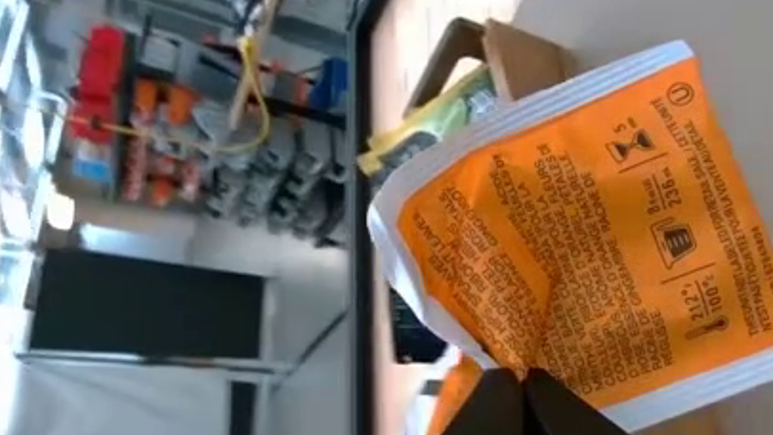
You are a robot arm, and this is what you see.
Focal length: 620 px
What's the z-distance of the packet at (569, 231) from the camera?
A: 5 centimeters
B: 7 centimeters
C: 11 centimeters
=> C
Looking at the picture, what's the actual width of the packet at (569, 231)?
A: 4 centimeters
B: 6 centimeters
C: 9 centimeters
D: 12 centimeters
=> B
